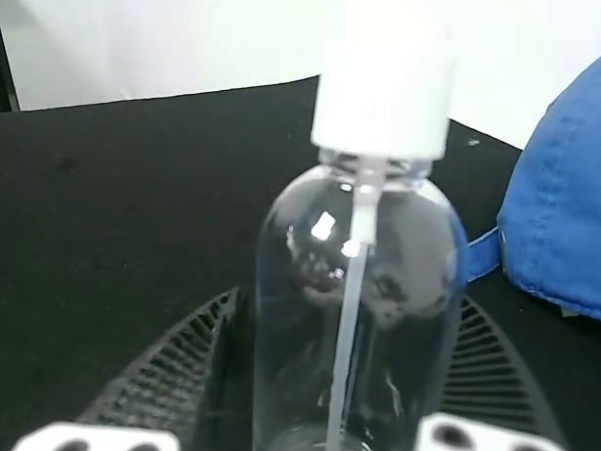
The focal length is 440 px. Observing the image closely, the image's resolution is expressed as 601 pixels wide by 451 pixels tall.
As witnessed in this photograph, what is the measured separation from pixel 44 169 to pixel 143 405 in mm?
217

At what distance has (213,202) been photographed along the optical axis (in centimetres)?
24.3

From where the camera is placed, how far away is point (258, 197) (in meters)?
0.252

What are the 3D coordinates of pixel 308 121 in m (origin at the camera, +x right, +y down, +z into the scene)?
(0.006, -0.082, 0.351)

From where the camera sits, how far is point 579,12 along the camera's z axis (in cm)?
31.6

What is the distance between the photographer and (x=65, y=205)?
23.0 cm

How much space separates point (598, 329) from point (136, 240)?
0.209m

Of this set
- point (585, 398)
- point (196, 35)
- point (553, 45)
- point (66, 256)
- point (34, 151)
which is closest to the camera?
point (585, 398)

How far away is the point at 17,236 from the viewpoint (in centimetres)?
20.7

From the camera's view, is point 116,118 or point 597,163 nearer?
point 597,163

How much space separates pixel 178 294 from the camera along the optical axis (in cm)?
18.6

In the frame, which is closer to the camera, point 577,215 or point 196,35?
point 577,215

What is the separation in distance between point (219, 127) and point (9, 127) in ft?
0.455

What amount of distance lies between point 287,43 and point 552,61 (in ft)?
1.091

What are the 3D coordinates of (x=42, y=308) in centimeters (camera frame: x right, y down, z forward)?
(-10.2, 3.3, 17.5)

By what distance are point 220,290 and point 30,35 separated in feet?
4.690

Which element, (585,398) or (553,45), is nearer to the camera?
(585,398)

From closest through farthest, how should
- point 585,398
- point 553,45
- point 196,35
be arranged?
point 585,398, point 553,45, point 196,35

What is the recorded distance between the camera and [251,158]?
28.8 cm

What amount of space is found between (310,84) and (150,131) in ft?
0.585

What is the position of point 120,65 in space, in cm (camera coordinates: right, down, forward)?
(-43.5, -38.8, 106.8)

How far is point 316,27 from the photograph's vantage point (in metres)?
0.526

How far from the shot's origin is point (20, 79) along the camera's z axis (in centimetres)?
138.0
